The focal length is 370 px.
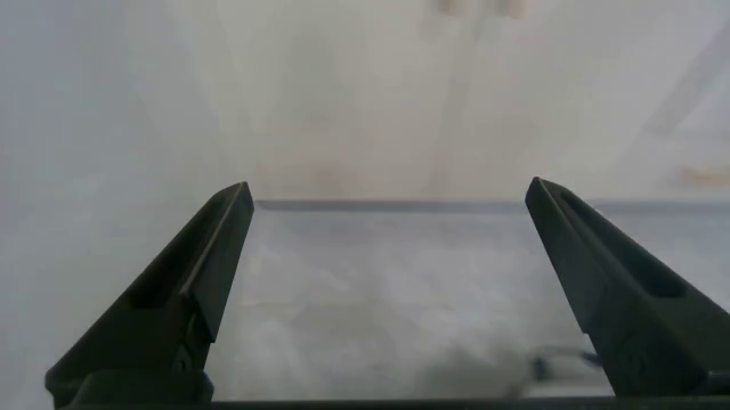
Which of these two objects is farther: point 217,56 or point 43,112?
point 217,56

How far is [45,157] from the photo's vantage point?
0.343 metres

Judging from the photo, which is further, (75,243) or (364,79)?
(364,79)

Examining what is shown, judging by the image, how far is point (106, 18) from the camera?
408mm

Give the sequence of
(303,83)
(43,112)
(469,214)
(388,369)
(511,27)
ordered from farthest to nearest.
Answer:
(469,214)
(388,369)
(303,83)
(511,27)
(43,112)

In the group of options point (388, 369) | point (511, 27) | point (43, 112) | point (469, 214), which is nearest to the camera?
point (43, 112)

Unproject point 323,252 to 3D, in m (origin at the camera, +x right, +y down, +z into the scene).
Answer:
(-0.095, 0.111, 0.925)

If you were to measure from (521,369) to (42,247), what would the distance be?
0.807m

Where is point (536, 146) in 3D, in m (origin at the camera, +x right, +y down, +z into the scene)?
(0.354, -0.124, 0.745)

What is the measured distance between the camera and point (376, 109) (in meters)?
0.674

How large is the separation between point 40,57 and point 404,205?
768 mm

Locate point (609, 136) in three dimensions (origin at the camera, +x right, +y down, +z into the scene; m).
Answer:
(0.489, -0.141, 0.723)

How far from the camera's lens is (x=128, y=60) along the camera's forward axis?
0.441m

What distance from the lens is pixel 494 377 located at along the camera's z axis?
749 mm

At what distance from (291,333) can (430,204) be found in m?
0.473

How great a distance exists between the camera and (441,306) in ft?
2.768

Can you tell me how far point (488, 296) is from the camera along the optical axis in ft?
2.815

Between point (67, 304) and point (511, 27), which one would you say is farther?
point (511, 27)

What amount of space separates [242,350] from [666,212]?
1.126 meters

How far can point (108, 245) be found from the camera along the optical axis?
0.418m

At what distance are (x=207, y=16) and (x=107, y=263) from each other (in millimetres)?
370

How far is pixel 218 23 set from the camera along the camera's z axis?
0.547m

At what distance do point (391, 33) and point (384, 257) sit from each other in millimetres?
527
